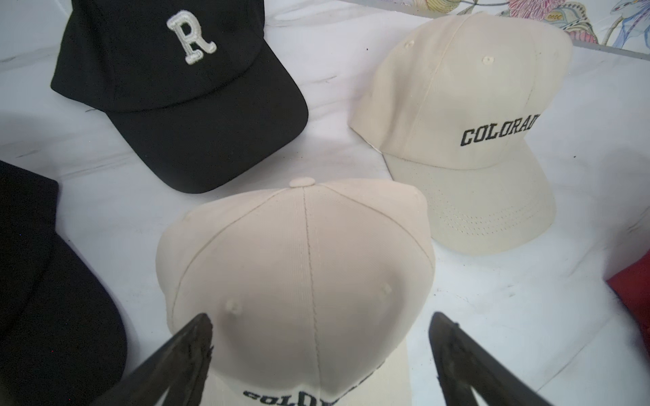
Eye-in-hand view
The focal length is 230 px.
Should the gripper move to the right or to the left in order to pull away from the back black cap at pixel [174, 65]? -> right
The back black cap at pixel [174, 65] is where the cream fabric cap at pixel [466, 83] has to end up. Which way does it move, left or right? -> left
If the gripper moves 3 inches straight forward, do its fingertips overshoot the position level with the cream fabric cap at pixel [466, 83]? Yes or no? -> No
